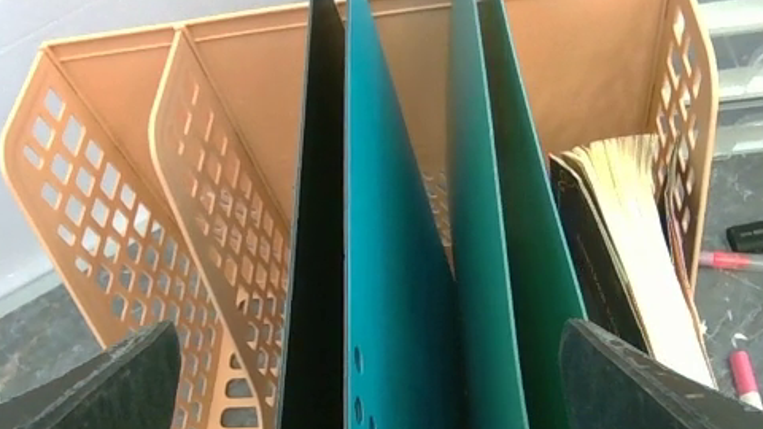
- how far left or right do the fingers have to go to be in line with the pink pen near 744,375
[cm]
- right by 24.9 cm
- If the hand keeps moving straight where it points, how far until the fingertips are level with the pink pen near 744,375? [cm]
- about 14.5 cm
